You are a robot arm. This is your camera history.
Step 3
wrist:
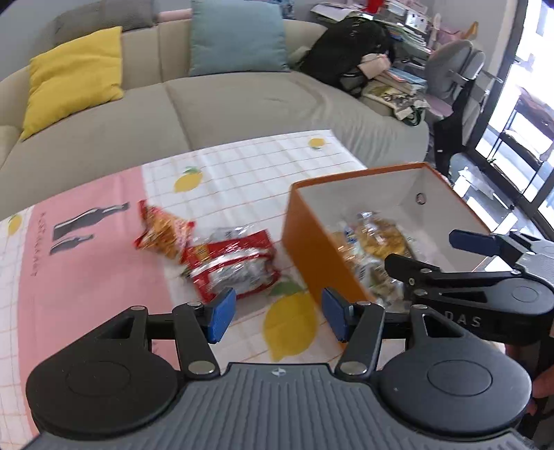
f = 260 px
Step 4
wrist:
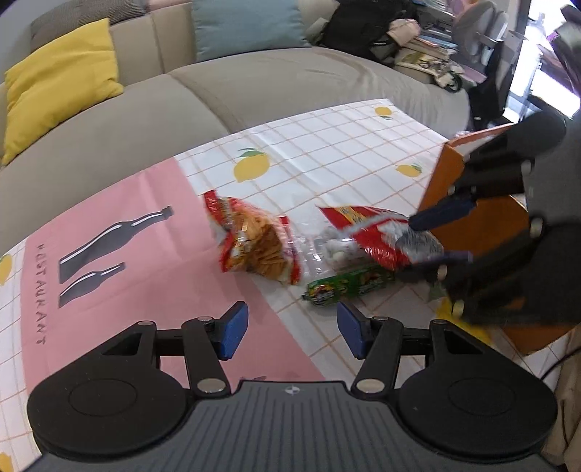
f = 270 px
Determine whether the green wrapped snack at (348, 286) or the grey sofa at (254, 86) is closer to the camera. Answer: the green wrapped snack
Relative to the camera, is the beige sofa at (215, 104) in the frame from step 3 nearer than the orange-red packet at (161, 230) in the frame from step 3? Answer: no
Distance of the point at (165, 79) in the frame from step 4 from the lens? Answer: 0.676 metres
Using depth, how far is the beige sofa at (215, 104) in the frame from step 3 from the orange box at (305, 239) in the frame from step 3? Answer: 0.607 metres
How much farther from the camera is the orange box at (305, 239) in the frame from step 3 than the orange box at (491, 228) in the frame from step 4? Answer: 0.129 metres
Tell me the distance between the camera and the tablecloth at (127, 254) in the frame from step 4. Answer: 0.266 metres
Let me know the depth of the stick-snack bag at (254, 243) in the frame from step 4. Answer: 0.224 metres
